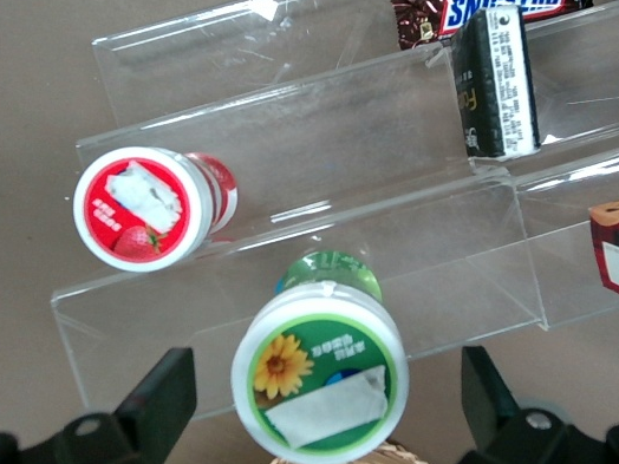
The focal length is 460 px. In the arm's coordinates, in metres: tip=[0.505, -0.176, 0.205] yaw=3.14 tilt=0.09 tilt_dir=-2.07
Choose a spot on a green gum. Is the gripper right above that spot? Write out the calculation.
Green gum: at (320, 373)
Spot straight below the gripper: (330, 351)
Gap right in the picture ≈ -0.003 m
Gap up in the picture ≈ 0.000 m
Picture right, in the arm's axes = (cos(yaw), sin(yaw)) = (cos(3.14), sin(3.14)) = (-1.000, 0.002)
Picture up, in the arm's axes = (-sin(yaw), cos(yaw)) = (-0.002, -1.000)
Move = gap right · picture right + gap up · picture up = -0.003 · (-1.000, 0.002) + 0.000 · (-0.002, -1.000) = (0.003, 0.000) m
New position = tip + move = (0.505, -0.176) + (0.003, 0.000) = (0.508, -0.176) m
Length of the move = √(0.003² + 0.000²) = 0.003 m
Lined up (within 0.02 m)? 0.003 < 0.02, so yes
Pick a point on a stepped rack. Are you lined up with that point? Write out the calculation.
Stepped rack: at (331, 135)
Spot straight below the gripper: (330, 351)
Gap right in the picture ≈ -0.003 m
Gap up in the picture ≈ 0.091 m
Picture right, in the arm's axes = (cos(yaw), sin(yaw)) = (cos(3.14), sin(3.14)) = (-1.000, 0.002)
Picture up, in the arm's axes = (-sin(yaw), cos(yaw)) = (-0.002, -1.000)
Move = gap right · picture right + gap up · picture up = -0.003 · (-1.000, 0.002) + 0.091 · (-0.002, -1.000) = (0.003, -0.091) m
New position = tip + move = (0.505, -0.176) + (0.003, -0.091) = (0.508, -0.267) m
Length of the move = √(0.003² + (-0.091)²) = 0.091 m
Lined up (within 0.02 m)? 0.091 ≥ 0.02, so no
